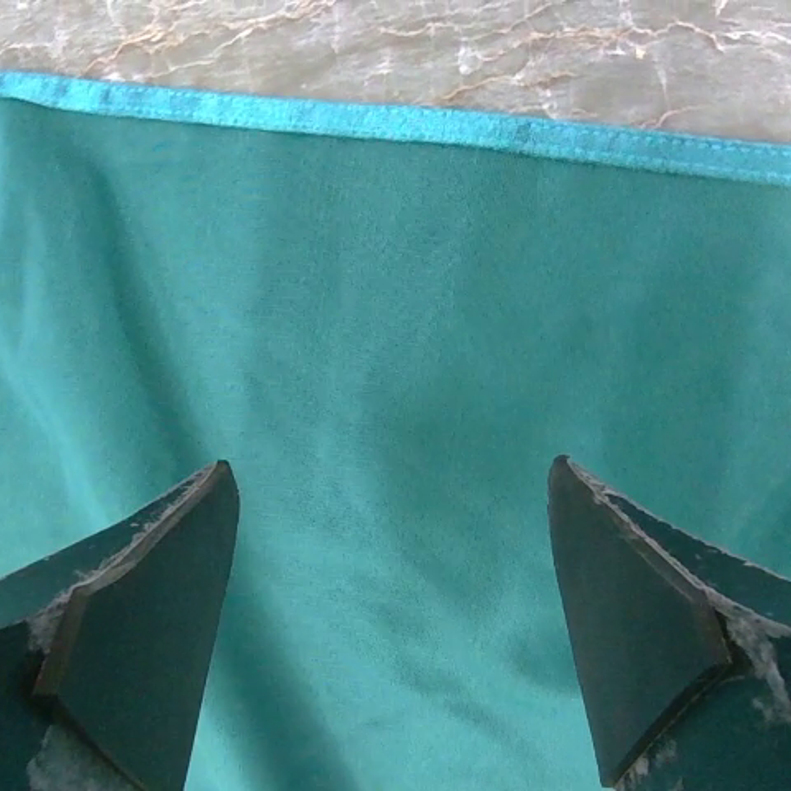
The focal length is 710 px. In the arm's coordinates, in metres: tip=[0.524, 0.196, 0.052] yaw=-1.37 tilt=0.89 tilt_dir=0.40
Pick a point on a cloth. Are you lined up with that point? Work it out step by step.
Cloth: pixel (70, 287)
Where the gripper would land if lowered straight down: (428, 458)
Error right in the image ≈ -0.109 m
Error up in the image ≈ 0.049 m
Image right, in the arm's axes = (cos(yaw), sin(yaw)) = (cos(-1.37), sin(-1.37)) = (0.199, -0.980)
Image up, in the arm's axes = (-sin(yaw), cos(yaw)) = (0.980, 0.199)
Move = error right × image right + error up × image up = -0.109 × (0.199, -0.980) + 0.049 × (0.980, 0.199) = (0.026, 0.117) m
Goal = tip + move = (0.524, 0.196) + (0.026, 0.117) = (0.550, 0.313) m
Distance to move = √(0.026² + 0.117²) = 0.120 m
Lined up (within 0.02 m)? 0.120 ≥ 0.02, so no
